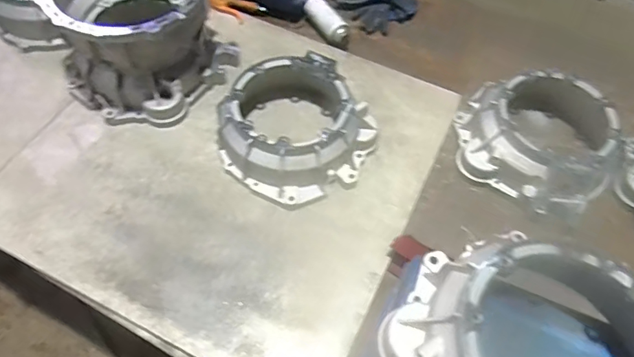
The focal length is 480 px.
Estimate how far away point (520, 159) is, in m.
0.953
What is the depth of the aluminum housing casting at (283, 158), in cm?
100.3
